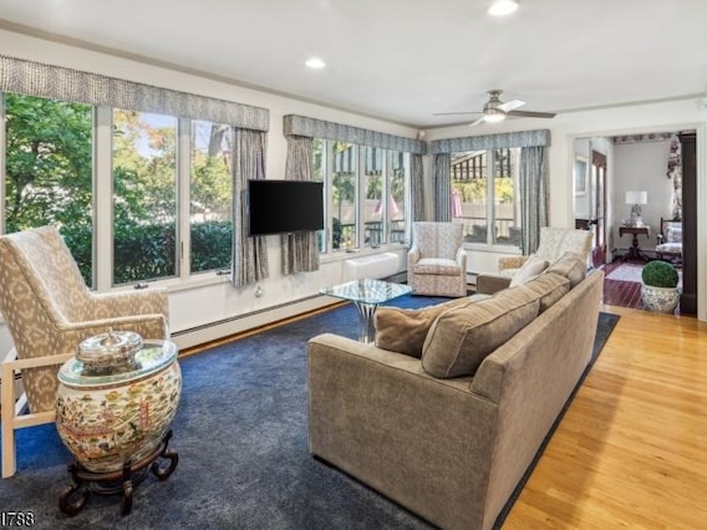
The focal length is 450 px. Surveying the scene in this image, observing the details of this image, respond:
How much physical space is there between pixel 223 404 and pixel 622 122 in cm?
530

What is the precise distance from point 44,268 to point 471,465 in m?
2.53

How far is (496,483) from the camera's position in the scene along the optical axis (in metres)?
1.66

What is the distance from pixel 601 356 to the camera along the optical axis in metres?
3.73

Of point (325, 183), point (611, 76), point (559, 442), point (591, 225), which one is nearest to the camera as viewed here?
point (559, 442)

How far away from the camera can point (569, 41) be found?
318 centimetres

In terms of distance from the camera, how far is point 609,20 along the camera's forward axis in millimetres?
2823

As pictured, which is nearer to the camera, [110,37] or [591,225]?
[110,37]

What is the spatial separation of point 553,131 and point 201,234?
15.0 feet

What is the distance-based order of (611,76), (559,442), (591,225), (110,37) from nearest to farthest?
1. (559,442)
2. (110,37)
3. (611,76)
4. (591,225)

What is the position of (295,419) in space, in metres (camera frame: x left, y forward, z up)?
(0.35, 2.70, -0.93)

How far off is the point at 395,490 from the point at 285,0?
8.65ft

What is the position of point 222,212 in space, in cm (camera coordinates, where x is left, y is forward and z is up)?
(128, 443, 52)

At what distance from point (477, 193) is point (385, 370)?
5526 millimetres

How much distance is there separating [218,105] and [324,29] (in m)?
1.48

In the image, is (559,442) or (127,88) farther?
(127,88)

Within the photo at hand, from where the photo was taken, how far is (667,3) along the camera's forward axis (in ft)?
8.51

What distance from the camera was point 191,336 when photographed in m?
4.08

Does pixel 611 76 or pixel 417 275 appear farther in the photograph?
pixel 417 275

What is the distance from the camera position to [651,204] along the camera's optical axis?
29.8ft

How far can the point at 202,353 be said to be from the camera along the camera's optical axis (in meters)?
3.93

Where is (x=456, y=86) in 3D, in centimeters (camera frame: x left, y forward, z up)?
(-101, 441, 176)

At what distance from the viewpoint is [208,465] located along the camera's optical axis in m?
2.26
